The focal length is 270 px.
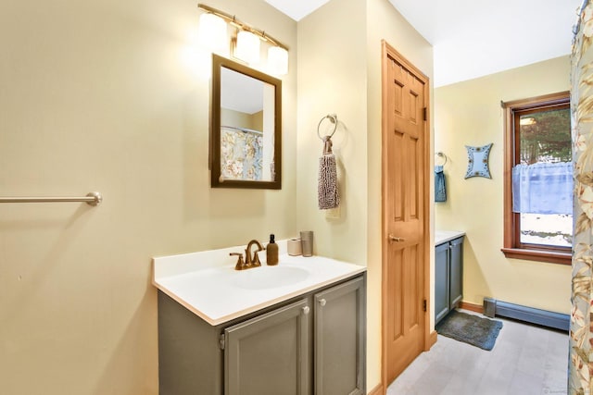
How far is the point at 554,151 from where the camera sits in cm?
248

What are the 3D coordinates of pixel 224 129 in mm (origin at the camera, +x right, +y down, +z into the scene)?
(-406, -388, 1523)

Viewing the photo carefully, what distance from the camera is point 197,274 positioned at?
1.38 metres

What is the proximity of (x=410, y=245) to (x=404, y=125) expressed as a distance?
86 centimetres

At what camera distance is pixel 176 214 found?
4.46 feet

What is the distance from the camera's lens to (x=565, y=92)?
2.39 metres

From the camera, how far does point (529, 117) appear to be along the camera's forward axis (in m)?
2.65

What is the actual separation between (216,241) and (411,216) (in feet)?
4.53

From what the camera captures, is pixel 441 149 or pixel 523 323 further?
pixel 441 149

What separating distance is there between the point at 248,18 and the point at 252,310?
1642mm

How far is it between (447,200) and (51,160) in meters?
3.30

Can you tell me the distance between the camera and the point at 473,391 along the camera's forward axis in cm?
167

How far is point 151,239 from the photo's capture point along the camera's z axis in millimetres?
1282

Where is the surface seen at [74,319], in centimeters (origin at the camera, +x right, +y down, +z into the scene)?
(-89, 49, 108)

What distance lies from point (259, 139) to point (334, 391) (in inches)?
56.4

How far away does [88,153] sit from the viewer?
112cm

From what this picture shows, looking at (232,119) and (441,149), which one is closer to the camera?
(232,119)

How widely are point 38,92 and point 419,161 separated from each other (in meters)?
2.18

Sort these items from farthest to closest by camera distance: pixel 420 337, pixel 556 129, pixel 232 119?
1. pixel 556 129
2. pixel 420 337
3. pixel 232 119

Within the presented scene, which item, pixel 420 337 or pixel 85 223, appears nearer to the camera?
pixel 85 223

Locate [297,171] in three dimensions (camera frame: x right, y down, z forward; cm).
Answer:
(1, -18, 191)

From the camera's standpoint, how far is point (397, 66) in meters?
1.83

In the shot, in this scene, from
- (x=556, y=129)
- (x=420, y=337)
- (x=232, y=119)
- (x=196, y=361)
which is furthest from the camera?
(x=556, y=129)
